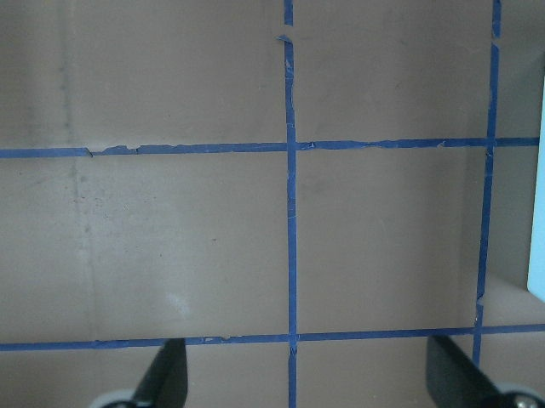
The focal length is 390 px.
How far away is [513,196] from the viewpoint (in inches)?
18.99

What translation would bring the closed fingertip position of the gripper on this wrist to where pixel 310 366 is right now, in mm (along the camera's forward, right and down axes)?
(350, 32, 155)

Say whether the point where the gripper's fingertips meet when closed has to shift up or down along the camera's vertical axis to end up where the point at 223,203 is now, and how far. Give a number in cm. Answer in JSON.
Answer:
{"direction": "up", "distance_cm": 5.7}

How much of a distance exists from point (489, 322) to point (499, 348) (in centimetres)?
4.0

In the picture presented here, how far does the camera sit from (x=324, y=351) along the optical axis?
507 millimetres

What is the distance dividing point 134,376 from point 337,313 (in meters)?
0.273

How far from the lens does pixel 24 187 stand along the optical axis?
460mm

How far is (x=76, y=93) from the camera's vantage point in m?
0.446

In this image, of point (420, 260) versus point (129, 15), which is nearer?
point (129, 15)

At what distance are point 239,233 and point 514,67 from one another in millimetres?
378

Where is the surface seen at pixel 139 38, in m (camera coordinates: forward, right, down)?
(0.438, -0.154, -0.182)

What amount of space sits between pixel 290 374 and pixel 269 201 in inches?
9.02

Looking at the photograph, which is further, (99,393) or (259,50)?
(99,393)

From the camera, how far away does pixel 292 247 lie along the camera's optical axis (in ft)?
1.586

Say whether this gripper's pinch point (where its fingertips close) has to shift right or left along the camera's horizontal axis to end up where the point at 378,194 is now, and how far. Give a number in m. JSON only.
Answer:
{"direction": "right", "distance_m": 0.111}

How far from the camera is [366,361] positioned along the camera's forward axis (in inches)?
20.13

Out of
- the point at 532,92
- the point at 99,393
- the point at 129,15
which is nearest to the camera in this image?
the point at 129,15

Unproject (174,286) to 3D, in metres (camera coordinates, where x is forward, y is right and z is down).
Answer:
(0.486, -0.128, 0.105)

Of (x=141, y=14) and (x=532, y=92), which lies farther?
(x=532, y=92)

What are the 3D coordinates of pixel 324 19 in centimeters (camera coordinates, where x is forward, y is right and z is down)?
(44.2, 5.2, -20.4)

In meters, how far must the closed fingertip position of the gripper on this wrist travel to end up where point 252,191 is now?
0.322

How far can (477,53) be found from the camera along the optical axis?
0.454 meters

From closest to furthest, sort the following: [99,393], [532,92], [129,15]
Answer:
1. [129,15]
2. [532,92]
3. [99,393]

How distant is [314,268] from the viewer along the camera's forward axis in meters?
0.488

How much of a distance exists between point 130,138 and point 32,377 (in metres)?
0.334

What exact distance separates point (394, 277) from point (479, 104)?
0.231 m

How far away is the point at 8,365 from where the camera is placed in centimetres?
49.5
